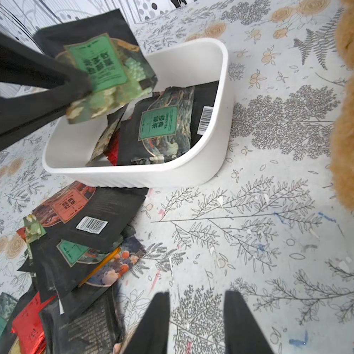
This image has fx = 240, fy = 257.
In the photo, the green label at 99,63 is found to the left of the gripper.
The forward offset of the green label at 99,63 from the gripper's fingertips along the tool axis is 6.2 inches.
